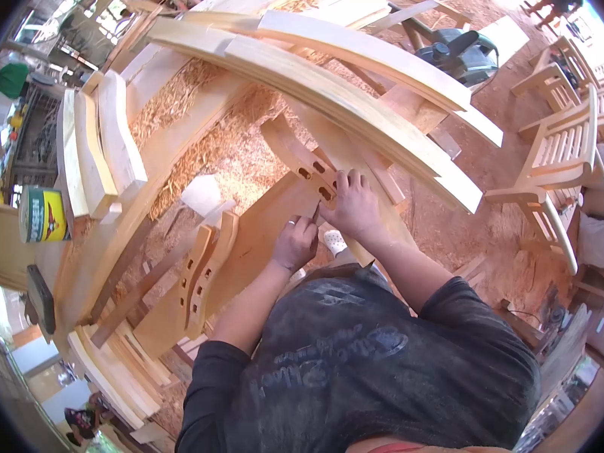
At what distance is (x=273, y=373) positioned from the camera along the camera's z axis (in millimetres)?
210

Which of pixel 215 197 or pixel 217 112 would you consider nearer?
pixel 217 112

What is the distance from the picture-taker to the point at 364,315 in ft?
0.910

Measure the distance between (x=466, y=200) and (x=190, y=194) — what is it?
3.968ft

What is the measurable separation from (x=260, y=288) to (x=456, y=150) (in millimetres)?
603

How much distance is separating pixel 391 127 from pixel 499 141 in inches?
16.18

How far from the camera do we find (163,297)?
2.049 ft

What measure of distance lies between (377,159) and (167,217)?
157.4 cm

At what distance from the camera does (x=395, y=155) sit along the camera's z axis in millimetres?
469

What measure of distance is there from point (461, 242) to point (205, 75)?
1.662 metres

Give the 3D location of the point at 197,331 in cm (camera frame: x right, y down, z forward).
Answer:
(-31.8, 31.9, 59.9)

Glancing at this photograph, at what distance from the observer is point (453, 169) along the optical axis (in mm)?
448

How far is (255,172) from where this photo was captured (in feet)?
4.288

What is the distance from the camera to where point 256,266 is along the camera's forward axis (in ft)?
1.921

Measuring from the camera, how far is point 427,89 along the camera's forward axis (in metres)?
0.427

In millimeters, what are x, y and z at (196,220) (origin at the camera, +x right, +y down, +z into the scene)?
(-700, -33, 1426)

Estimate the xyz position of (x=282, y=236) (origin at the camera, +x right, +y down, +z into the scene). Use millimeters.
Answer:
(-42, 21, 503)

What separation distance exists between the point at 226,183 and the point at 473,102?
1.759m

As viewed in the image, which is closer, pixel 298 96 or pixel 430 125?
pixel 298 96

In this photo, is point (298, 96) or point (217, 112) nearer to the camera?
point (298, 96)

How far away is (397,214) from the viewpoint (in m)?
0.506

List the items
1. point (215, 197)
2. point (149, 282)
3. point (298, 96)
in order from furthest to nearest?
1. point (215, 197)
2. point (149, 282)
3. point (298, 96)

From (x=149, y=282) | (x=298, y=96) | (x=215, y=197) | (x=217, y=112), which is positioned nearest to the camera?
(x=298, y=96)
